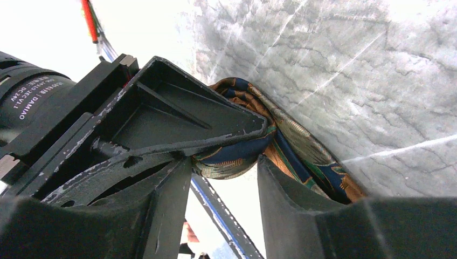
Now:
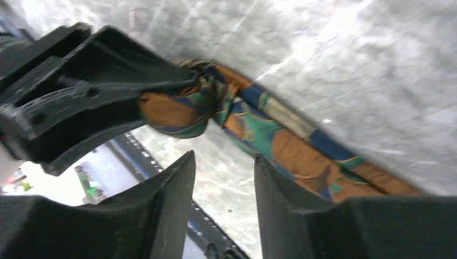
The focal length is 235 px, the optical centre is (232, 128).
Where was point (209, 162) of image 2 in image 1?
hidden
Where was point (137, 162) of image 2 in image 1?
[204, 194]
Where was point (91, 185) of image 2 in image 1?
hidden
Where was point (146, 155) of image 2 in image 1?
[213, 191]
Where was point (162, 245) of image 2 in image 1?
on the gripper
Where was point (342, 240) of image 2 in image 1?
on the gripper
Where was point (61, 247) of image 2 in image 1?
on the gripper
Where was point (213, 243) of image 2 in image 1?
out of view
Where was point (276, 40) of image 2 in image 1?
[395, 114]
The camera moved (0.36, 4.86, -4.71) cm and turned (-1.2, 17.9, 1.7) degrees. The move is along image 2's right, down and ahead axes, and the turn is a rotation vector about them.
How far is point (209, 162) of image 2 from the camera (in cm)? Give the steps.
Match in image 1: hidden, so can't triangulate
Estimated depth ≈ 27.5 cm
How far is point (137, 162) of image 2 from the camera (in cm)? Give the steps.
Match in image 1: (204, 194)
Lens distortion: small
With the camera's turn undone = (204, 194) rotated by (1.2, -17.9, -1.7) degrees = (127, 196)
Shift in y = 196 − 162 = 34 px
Pixels from centre = 196 − 128 = 68 px
Depth = (focal length × move down − pixels from centre × move ahead) / shift = (235 × 4.86 − 68 × (-4.71)) / 34 = (1142.1 − (-320.28)) / 34 = 1462.38 / 34 = 43.0 cm
